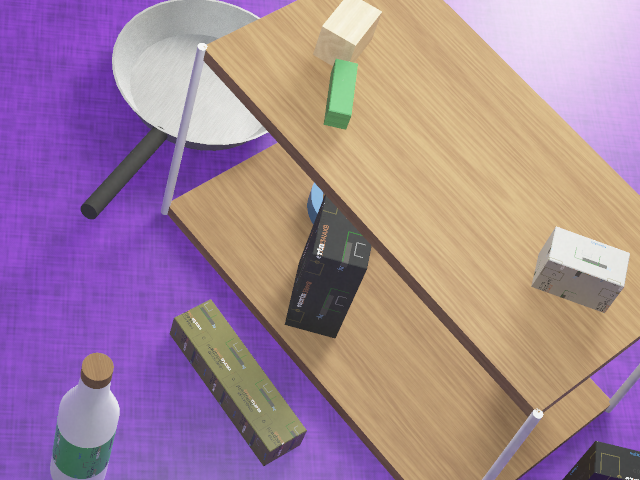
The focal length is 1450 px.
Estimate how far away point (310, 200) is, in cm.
177.8
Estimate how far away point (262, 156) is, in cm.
182.3
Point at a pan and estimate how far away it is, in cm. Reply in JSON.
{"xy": [163, 84], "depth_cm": 186.9}
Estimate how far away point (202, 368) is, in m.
1.64
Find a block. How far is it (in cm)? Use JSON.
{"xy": [340, 94], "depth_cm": 148.8}
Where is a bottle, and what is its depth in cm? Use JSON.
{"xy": [86, 424], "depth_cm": 142.1}
